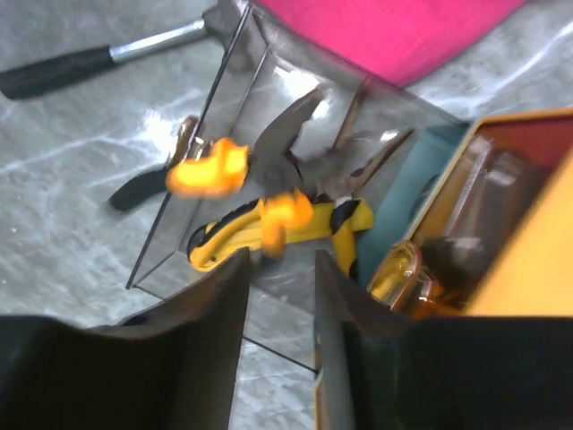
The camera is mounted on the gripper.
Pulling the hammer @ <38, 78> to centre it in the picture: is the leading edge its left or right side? Right
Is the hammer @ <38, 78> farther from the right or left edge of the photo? Right
